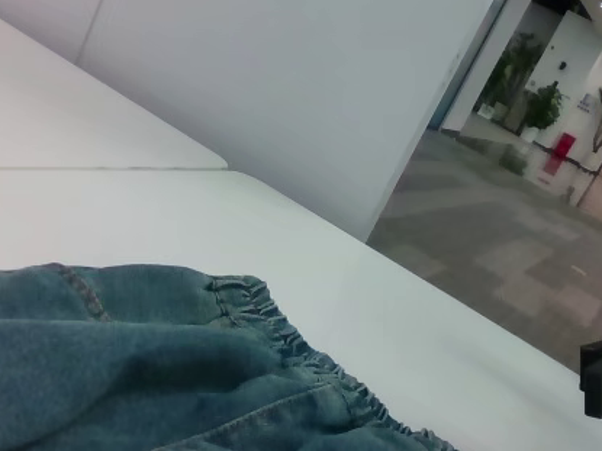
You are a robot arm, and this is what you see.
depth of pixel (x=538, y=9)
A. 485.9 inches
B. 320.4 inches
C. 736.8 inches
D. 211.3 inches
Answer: D.
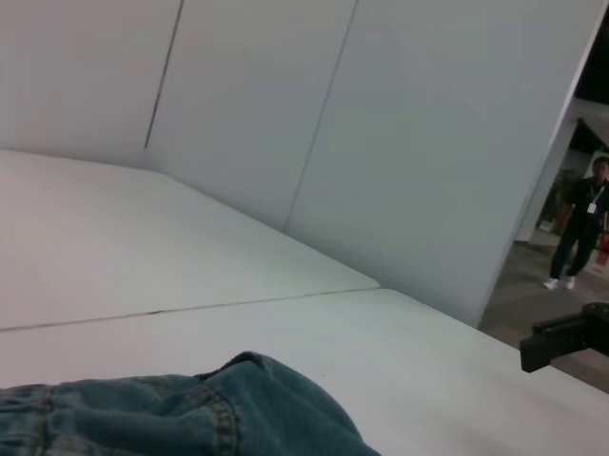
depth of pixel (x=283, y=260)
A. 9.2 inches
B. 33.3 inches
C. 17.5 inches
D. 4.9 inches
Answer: B.
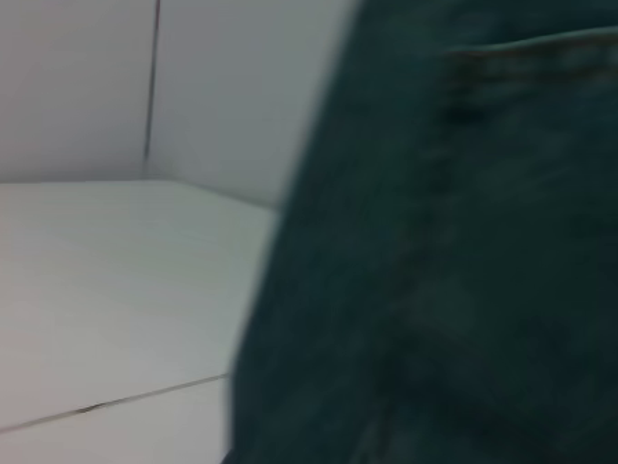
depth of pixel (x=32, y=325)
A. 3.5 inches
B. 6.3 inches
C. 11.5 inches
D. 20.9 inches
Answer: D.
